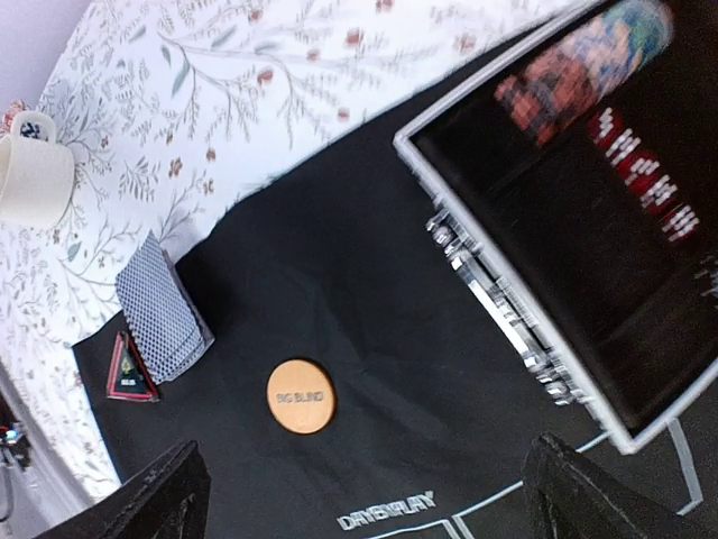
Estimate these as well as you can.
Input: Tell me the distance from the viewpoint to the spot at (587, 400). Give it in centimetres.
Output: Around 15.4 centimetres
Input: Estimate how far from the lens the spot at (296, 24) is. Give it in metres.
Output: Around 0.261 metres
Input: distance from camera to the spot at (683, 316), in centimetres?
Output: Around 16.1 centimetres
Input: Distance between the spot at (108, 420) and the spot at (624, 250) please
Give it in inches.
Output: Around 16.7 inches
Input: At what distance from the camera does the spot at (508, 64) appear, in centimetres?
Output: Around 17.9 centimetres
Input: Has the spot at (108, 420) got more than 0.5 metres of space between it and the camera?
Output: No
